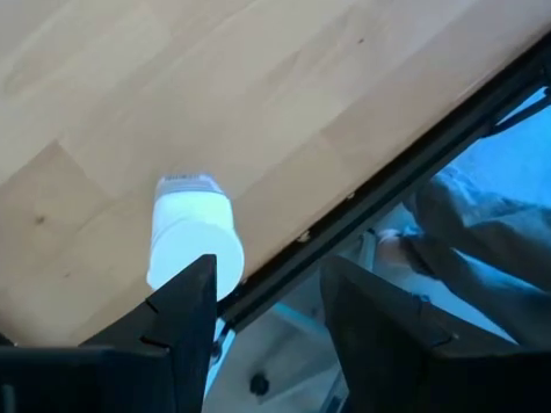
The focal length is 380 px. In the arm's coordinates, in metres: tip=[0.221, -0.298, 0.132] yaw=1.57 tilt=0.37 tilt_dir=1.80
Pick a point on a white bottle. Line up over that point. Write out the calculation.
White bottle: pixel (191, 232)
Going straight down, the gripper lands at: (213, 226)
Gap right in the image: about -0.009 m
Gap up in the image: about -0.002 m
Image right, in the arm's axes = (cos(yaw), sin(yaw)) = (cos(1.57), sin(1.57)) = (0.001, 1.000)
Image up, in the arm's axes = (-sin(yaw), cos(yaw)) = (-1.000, 0.001)
Move = gap right * image right + gap up * image up = -0.009 * (0.001, 1.000) + (-0.002) * (-1.000, 0.001) = (0.002, -0.009) m
Target = tip + move = (0.221, -0.298) + (0.002, -0.009) = (0.223, -0.307) m
Distance to move = sqrt(0.002^2 + (-0.009)^2) = 0.009 m
Lined up to begin with (within 0.02 m)? 0.009 < 0.02, so yes
